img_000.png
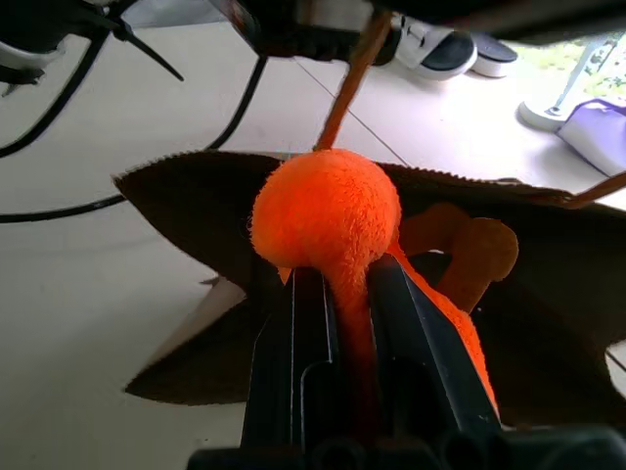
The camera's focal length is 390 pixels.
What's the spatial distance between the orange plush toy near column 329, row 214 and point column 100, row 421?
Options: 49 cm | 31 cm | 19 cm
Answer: 19 cm
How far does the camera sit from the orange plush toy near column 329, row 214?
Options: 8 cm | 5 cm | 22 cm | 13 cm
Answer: 8 cm
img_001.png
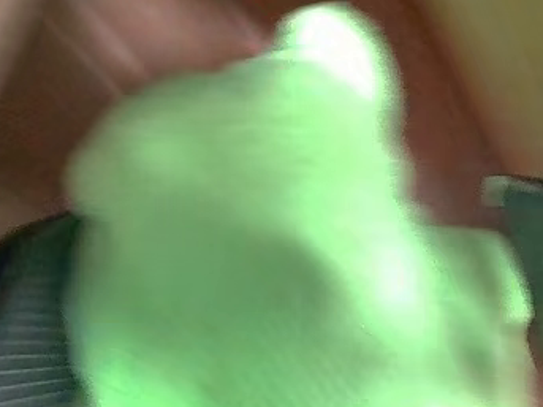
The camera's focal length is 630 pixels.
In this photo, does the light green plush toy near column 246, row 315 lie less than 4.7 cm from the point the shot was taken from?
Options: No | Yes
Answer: No
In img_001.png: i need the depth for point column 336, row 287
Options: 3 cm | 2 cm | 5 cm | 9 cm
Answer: 9 cm
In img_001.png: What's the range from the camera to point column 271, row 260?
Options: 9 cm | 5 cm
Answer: 9 cm
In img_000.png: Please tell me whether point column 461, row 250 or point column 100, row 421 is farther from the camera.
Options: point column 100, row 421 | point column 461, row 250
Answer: point column 100, row 421
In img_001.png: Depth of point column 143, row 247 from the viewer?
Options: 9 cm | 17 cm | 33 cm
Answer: 9 cm
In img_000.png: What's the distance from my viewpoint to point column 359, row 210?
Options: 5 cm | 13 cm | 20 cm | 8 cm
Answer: 8 cm
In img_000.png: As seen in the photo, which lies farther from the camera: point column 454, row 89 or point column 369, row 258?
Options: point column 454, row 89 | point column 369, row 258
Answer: point column 454, row 89
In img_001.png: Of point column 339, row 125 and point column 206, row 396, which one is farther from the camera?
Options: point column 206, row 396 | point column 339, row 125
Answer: point column 339, row 125
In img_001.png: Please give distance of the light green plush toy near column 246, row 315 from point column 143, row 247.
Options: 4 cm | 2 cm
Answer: 2 cm
